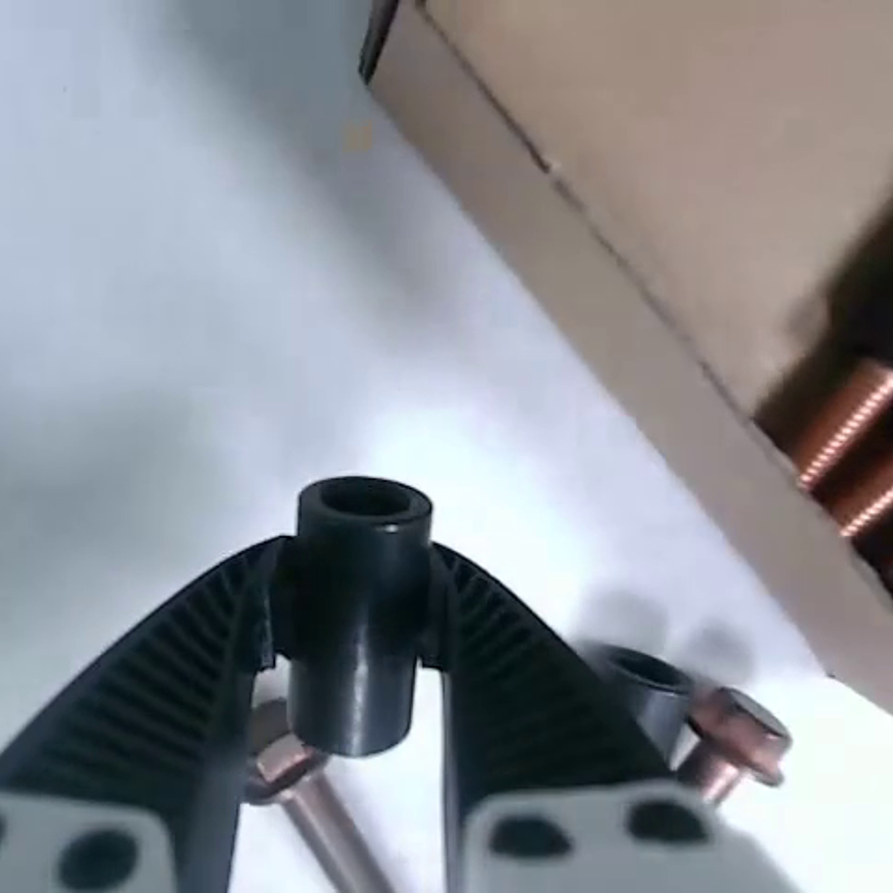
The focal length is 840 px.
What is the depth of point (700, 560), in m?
0.16
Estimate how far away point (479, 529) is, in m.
0.16
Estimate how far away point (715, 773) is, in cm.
15.9
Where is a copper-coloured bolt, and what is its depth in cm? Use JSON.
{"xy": [304, 791], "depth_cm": 15.9}
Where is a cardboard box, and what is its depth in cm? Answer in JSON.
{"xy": [555, 244], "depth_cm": 11.6}
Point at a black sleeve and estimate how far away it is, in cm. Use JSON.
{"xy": [363, 642], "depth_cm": 12.1}
